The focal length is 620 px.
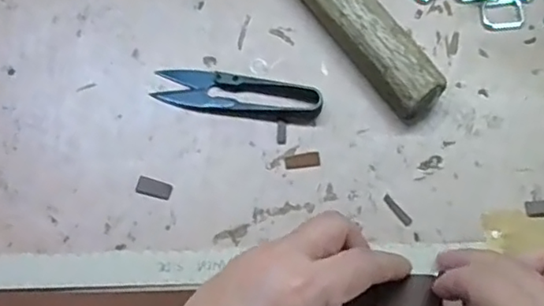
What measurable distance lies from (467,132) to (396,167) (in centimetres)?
4.7

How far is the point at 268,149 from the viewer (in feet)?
1.157

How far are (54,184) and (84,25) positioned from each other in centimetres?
10.2

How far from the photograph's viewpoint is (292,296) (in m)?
0.264

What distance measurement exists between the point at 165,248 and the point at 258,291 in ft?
0.266

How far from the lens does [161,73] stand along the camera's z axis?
0.369 m

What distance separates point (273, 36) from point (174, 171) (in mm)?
103

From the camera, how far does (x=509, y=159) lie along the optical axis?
347 mm

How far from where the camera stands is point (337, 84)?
36.6 centimetres

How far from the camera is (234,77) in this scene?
36.1 cm

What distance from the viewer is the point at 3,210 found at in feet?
1.132

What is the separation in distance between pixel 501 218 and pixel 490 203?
1.0 cm

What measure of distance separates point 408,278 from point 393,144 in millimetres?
79

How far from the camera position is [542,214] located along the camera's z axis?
1.096 ft

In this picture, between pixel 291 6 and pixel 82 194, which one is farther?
pixel 291 6

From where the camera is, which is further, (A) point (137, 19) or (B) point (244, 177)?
(A) point (137, 19)

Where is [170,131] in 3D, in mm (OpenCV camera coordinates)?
(-59, -13, 357)

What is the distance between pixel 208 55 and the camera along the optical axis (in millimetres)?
373

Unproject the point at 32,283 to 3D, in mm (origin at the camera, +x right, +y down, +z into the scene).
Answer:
(-127, 69, 327)

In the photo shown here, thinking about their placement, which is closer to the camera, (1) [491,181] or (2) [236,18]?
(1) [491,181]

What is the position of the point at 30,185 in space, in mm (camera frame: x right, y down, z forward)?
(-137, 19, 351)
